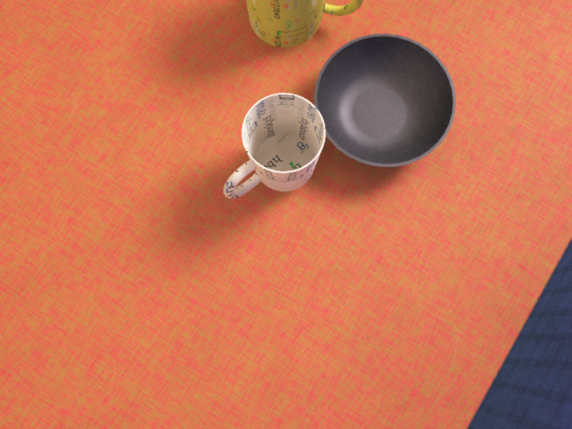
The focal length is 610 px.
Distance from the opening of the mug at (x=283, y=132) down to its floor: 9.4 cm
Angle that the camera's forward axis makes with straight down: 12 degrees
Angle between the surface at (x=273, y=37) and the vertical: 2 degrees
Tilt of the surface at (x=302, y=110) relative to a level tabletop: 86 degrees
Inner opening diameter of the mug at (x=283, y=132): 7.4 cm
